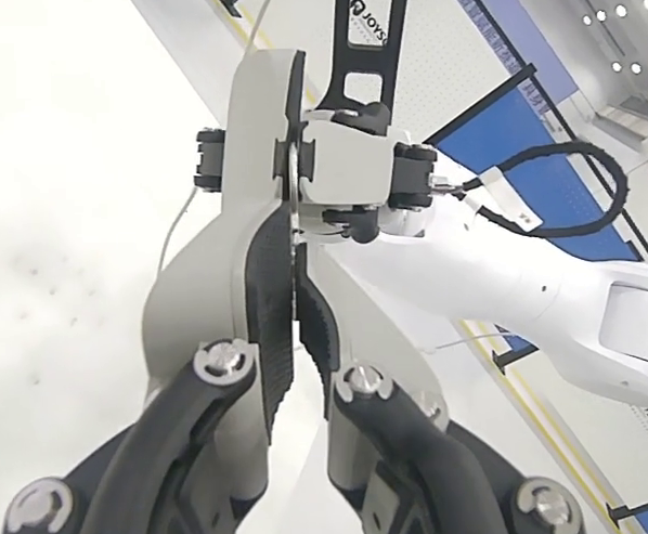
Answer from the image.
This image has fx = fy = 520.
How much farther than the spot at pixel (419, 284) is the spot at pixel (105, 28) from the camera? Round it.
0.16 meters
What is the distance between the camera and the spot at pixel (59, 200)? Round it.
0.39 meters
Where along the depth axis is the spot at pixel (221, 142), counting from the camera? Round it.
0.18 meters
